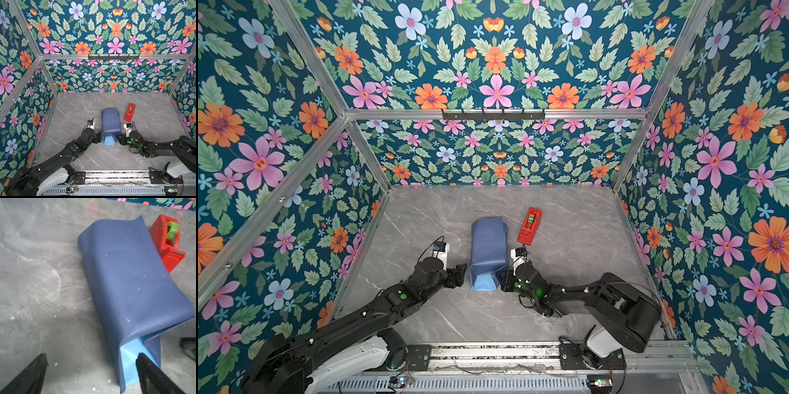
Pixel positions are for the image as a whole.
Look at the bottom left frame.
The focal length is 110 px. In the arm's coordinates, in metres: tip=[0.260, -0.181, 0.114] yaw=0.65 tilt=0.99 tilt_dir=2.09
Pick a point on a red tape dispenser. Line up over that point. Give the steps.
Red tape dispenser: at (166, 242)
Where the gripper would land: (80, 361)
Gap right in the image: about 0.218 m
Gap up in the image: about 0.262 m
Image right, in the arm's axes = (cos(yaw), sin(yaw)) = (cos(0.65), sin(0.65)) = (0.796, 0.605)
Image up, in the arm's axes = (-sin(yaw), cos(yaw)) = (-0.605, 0.796)
Move = gap right * image right + gap up * image up = 0.218 * (0.796, 0.605) + 0.262 * (-0.605, 0.796) = (0.015, 0.340) m
Target = tip + move = (0.260, -0.181) + (0.015, 0.340) = (0.275, 0.159) m
Distance to move = sqrt(0.015^2 + 0.340^2) = 0.340 m
Lined up before the move (within 0.02 m)? 0.340 >= 0.02, so no
